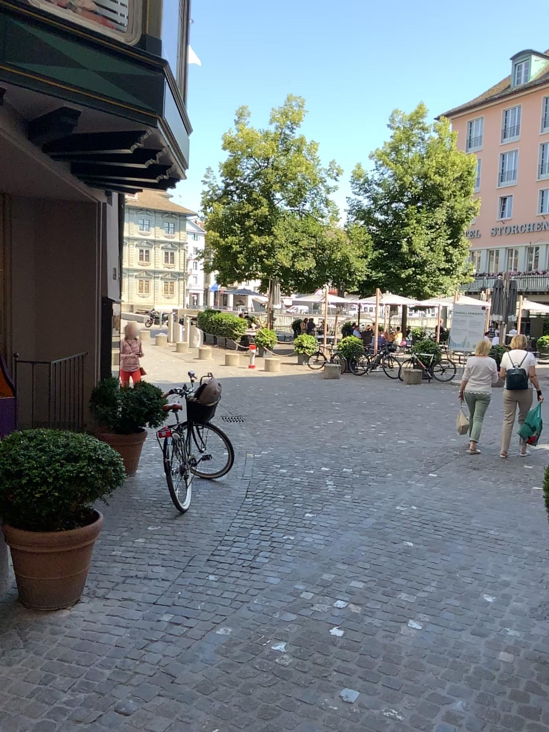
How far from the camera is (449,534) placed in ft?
16.3

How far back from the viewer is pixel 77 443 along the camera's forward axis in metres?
3.59

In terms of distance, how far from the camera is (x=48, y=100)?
153 inches

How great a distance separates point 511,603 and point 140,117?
160 inches

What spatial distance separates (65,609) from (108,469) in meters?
0.82

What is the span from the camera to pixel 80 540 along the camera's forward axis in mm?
3451

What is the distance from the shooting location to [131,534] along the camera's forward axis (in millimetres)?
4754

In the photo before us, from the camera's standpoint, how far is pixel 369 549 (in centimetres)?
461

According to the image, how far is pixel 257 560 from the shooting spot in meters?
4.34

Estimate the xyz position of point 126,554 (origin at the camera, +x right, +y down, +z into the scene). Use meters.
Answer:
(-1.07, 1.36, 4.34)

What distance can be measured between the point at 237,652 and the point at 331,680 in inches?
20.1

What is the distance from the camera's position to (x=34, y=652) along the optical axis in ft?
10.0

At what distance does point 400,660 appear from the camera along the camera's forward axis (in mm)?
3076

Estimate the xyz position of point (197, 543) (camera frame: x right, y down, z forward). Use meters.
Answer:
(-0.60, 1.37, 4.64)

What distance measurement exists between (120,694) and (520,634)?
7.08 feet

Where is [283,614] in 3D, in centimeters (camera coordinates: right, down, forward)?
(4, 145, 353)
